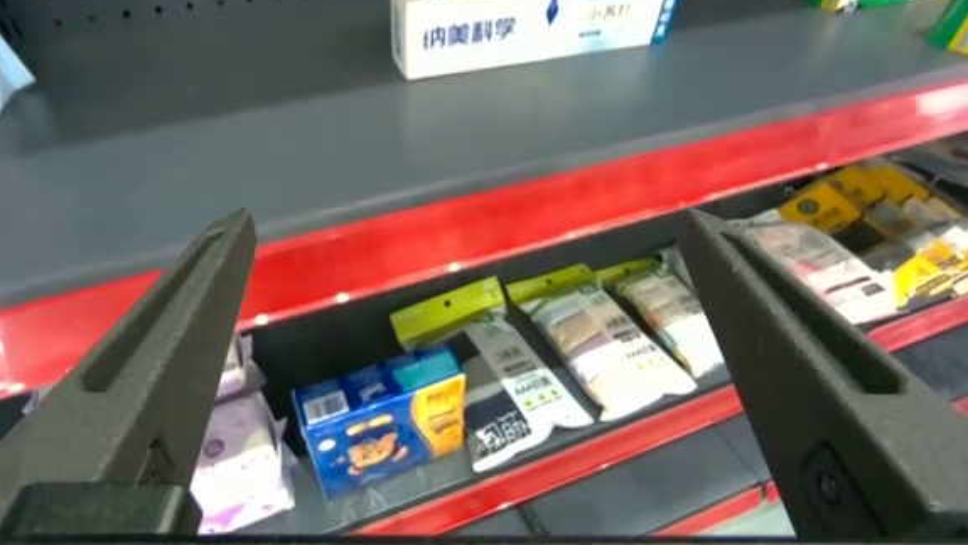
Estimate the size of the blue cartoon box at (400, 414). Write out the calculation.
Physical span ≈ 15.7 cm
Endpoints: (308, 446), (463, 394)
Span in the image = √((463 - 308)² + (446 - 394)²) = 163 px
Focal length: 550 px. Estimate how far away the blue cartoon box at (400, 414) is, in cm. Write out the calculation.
Depth = focal length × physical span / span in the image = 550 × 15.7 / 163 = 53.0 cm
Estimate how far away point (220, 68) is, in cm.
41.5
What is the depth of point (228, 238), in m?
0.118
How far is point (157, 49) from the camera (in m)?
0.442
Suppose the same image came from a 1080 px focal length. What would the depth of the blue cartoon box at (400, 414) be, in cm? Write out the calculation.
Depth = focal length × physical span / span in the image = 1080 × 15.7 / 163 = 104.0 cm
